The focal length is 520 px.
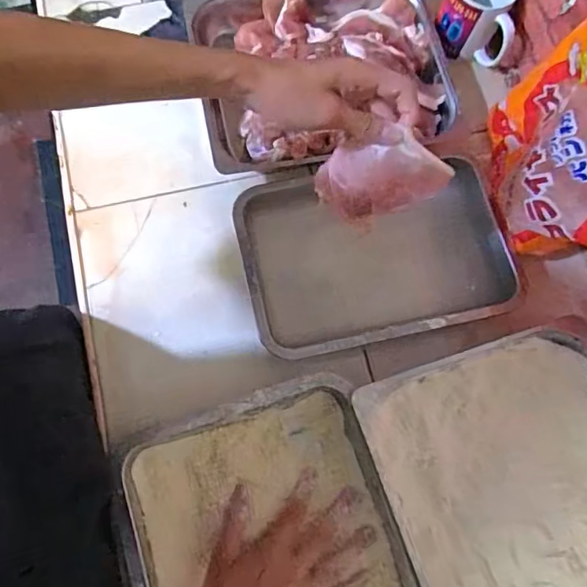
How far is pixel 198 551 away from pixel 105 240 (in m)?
0.361

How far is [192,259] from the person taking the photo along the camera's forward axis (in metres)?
0.617

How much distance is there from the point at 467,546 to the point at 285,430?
0.203 m

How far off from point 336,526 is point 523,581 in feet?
0.595

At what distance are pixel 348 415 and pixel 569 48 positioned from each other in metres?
0.423

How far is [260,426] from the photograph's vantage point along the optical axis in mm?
558

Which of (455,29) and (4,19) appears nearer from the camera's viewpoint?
(4,19)

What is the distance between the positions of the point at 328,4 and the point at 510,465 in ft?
2.025

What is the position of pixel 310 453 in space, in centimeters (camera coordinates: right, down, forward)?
(1.7, 16.8, 55.2)

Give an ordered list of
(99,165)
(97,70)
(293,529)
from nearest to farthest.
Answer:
(97,70) → (293,529) → (99,165)

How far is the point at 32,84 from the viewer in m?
0.351

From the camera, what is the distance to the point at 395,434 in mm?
525

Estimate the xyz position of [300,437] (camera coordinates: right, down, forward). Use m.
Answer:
(0.006, 0.153, 0.559)

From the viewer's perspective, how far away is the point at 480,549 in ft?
1.675

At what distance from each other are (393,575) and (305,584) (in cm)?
9.3

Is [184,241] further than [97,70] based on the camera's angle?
Yes

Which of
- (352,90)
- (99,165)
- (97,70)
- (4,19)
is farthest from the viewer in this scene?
(99,165)

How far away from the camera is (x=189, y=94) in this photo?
41.1cm

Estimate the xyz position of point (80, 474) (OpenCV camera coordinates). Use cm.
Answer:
(-18.6, 15.7, 44.6)

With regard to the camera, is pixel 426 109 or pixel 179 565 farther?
pixel 426 109

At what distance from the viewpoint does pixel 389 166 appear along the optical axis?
1.503 feet

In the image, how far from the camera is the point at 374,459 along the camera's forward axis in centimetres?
51.4

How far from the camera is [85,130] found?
654 millimetres
